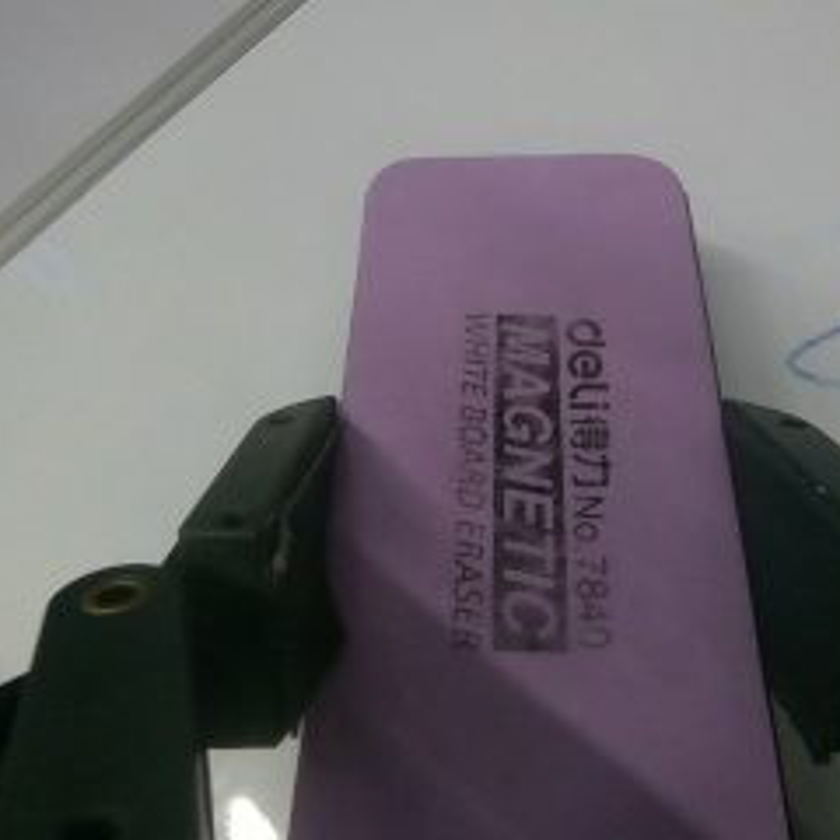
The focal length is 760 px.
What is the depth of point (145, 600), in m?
0.063
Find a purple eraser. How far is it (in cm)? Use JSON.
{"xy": [540, 708], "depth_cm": 7.3}
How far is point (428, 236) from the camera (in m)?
0.100
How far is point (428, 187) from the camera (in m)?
0.104
